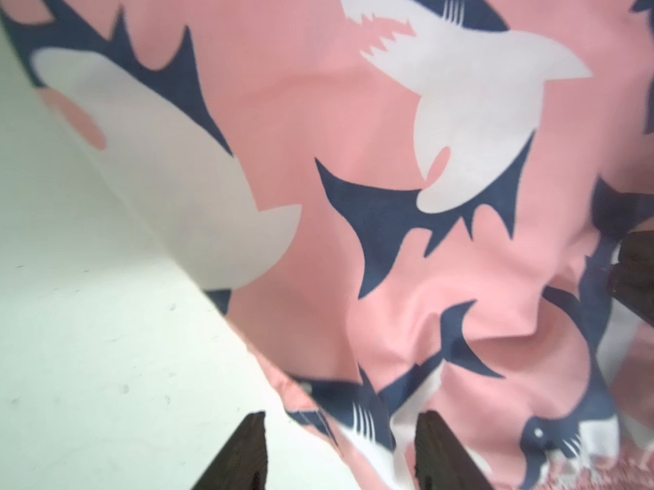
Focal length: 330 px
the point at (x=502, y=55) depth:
134 millimeters
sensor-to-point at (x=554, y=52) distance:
135 millimeters
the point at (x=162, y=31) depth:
126 millimeters
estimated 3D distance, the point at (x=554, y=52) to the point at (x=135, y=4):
168 millimeters
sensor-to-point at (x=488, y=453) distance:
145 millimeters
